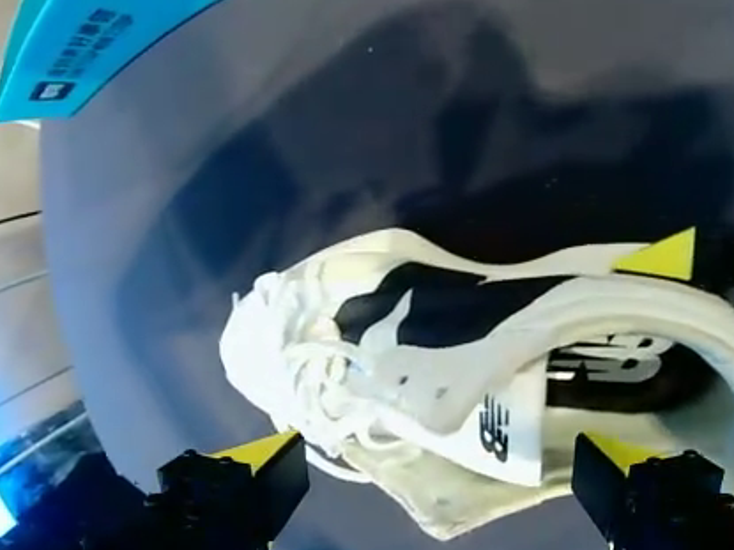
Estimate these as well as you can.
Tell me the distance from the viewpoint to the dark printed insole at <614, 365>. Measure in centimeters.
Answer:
Its depth is about 13.3 centimeters.
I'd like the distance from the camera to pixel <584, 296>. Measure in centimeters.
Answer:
The camera is 10.6 centimeters from pixel <584, 296>.
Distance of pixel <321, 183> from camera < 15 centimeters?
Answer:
No
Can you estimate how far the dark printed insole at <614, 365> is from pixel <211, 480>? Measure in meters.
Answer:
I get 0.157 meters.
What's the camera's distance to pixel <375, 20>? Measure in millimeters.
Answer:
187 millimeters.
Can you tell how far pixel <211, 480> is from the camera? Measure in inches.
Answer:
The depth is 2.8 inches.
